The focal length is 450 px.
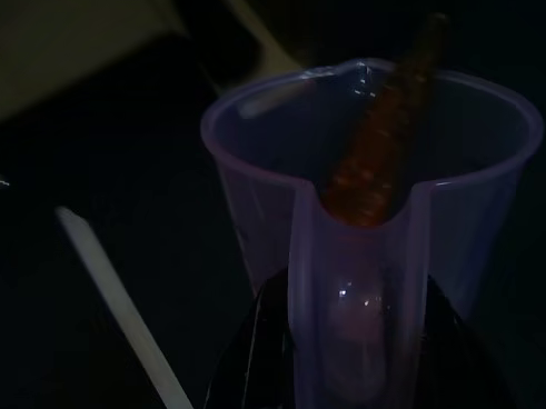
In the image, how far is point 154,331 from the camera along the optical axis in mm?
652

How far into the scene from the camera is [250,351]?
0.07 metres

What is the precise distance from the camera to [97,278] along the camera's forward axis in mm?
670

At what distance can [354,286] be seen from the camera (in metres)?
0.09

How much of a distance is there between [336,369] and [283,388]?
2.3 centimetres

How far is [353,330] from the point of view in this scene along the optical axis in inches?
3.33

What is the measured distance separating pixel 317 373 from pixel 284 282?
0.82 inches

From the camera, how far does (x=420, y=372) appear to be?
0.229 ft

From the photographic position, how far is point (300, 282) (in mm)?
80

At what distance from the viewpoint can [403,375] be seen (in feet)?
0.26

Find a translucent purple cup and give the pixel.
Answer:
(357, 263)

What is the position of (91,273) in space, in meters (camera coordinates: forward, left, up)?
(0.672, 0.265, -0.102)

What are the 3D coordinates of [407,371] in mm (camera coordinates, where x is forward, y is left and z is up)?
(77, -24, -29)
